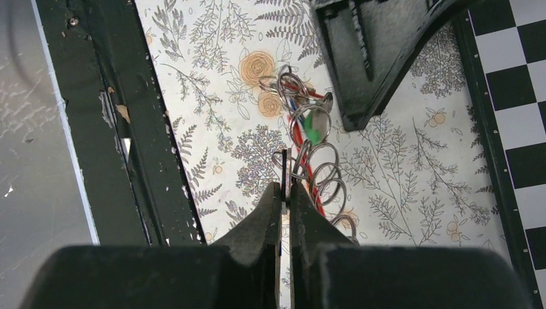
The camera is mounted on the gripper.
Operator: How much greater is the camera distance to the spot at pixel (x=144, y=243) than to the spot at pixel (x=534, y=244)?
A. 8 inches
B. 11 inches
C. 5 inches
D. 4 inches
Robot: D. 4 inches
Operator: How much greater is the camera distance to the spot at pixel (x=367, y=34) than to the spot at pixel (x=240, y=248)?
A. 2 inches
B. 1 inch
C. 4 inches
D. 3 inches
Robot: C. 4 inches
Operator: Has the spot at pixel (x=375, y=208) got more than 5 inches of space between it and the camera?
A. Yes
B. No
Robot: A. Yes
